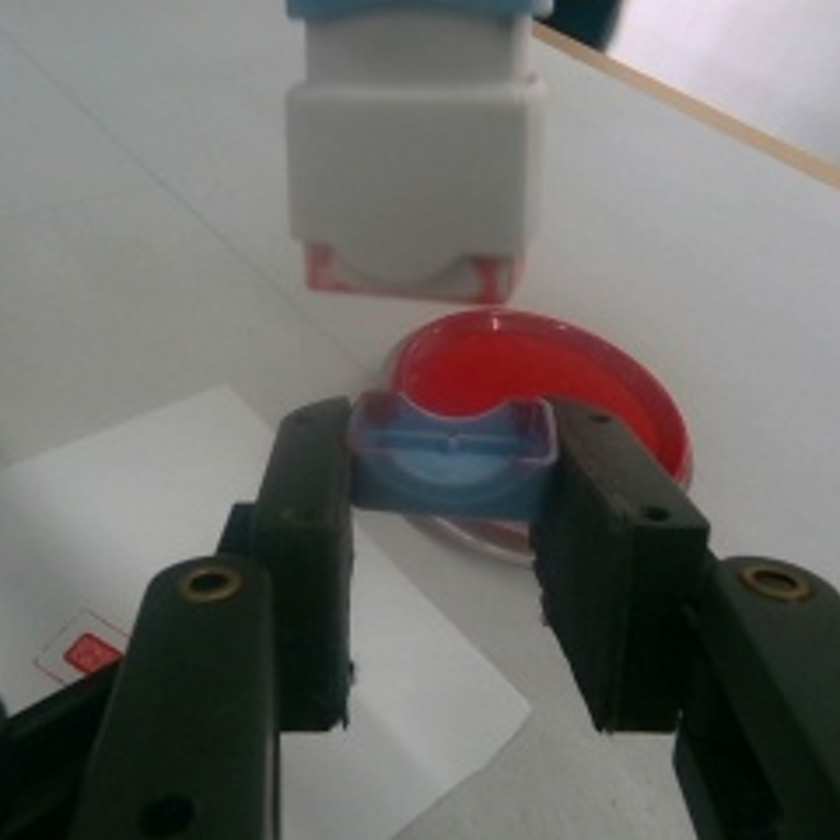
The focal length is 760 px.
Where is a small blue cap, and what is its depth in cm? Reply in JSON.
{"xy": [449, 460], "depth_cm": 8.1}
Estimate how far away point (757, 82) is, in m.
1.496
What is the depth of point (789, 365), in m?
0.248
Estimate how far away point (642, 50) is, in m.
1.610
